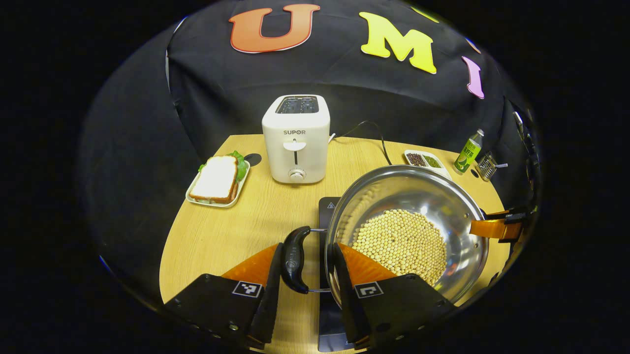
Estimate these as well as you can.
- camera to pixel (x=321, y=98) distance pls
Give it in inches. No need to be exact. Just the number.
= 13
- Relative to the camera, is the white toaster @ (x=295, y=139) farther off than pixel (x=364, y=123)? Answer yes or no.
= no
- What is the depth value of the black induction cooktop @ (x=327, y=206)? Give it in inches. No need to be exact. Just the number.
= 10
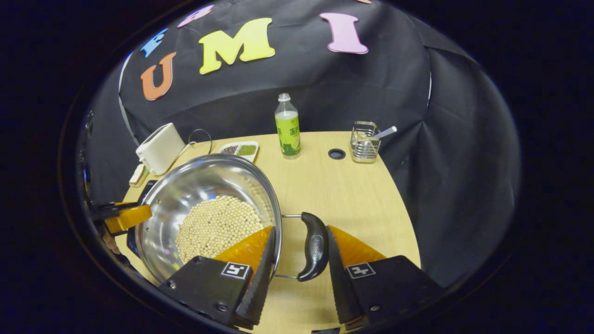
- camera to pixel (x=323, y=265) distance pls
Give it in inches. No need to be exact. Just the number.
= 4
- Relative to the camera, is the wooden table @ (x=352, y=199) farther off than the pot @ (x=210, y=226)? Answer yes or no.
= yes
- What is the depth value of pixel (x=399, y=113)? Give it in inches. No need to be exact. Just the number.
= 23
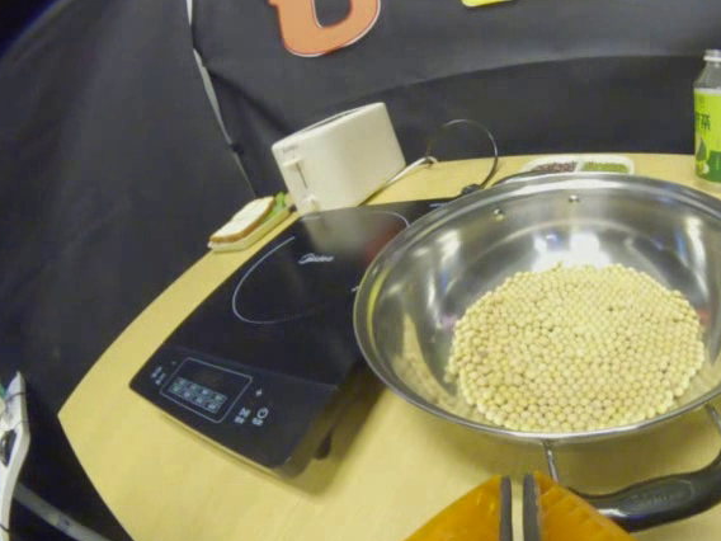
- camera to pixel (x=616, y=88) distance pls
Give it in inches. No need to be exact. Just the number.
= 22
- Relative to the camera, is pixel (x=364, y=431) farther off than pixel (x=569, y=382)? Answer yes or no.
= yes
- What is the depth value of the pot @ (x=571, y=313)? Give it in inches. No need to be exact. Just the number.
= 10
